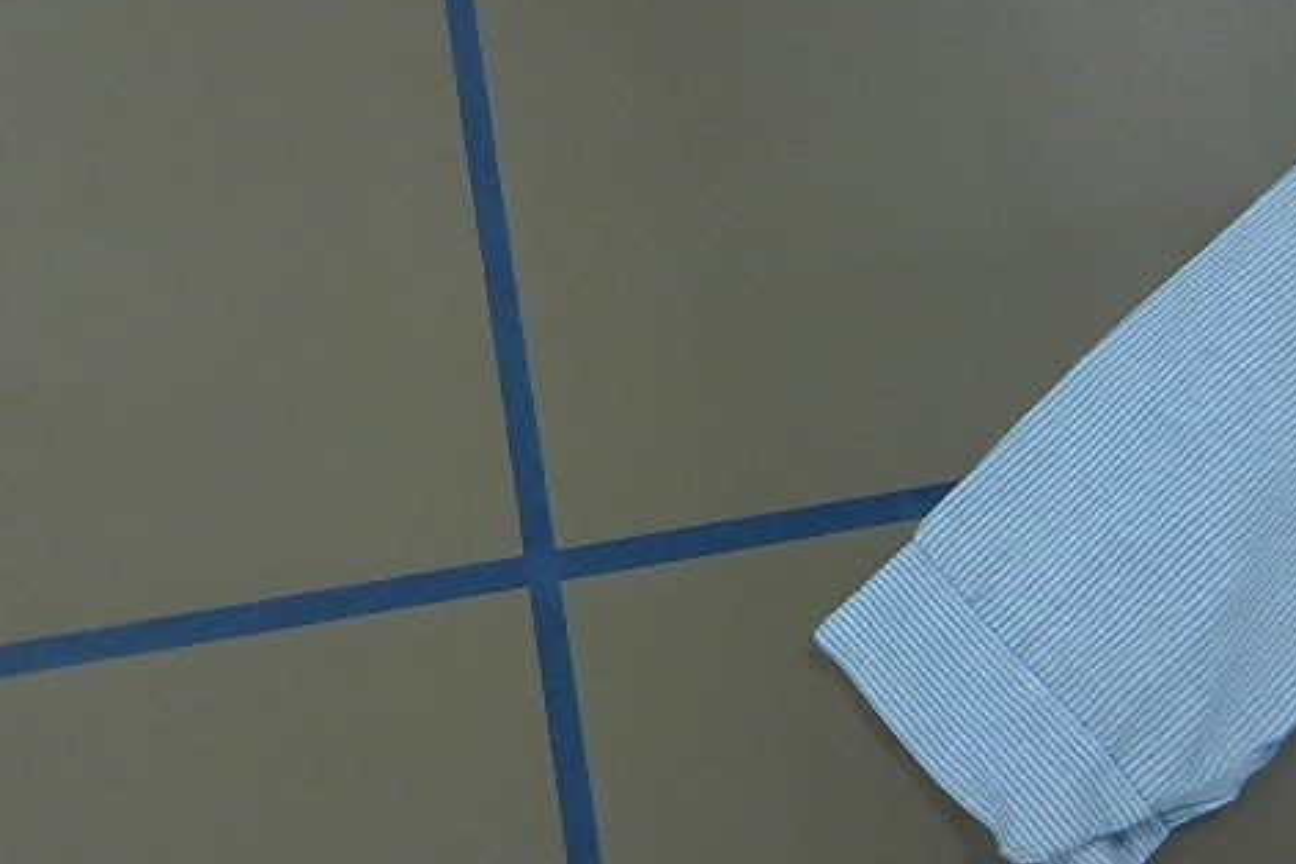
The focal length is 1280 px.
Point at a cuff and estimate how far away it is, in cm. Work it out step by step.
Position in the image: (939, 678)
Edge pixels: (941, 786), (1046, 689)
Apparent span = √((1046 - 941)² + (786 - 689)²) = 143 px
True span ≈ 4.4 cm
Distance from the camera = focal length · true span / apparent span = 1280 · 4.4 / 143 = 39.4 cm
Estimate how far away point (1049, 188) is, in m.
0.440
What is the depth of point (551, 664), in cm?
39.6
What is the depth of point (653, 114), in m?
0.443
